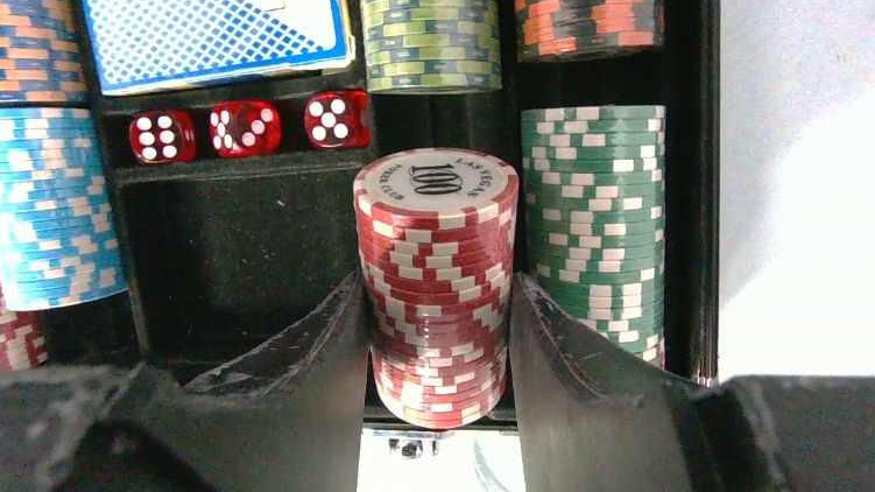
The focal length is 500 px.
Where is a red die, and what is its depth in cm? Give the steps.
Position in the image: (337, 113)
Edges: (304, 121), (368, 117)
Span in the image = sqrt((368 - 304)**2 + (121 - 117)**2) = 64 px
True span ~ 2.1 cm
Depth = focal length * true span / span in the image = 500 * 2.1 / 64 = 16.4 cm
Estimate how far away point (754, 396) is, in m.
0.035
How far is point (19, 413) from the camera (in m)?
0.033
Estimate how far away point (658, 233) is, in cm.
13.6
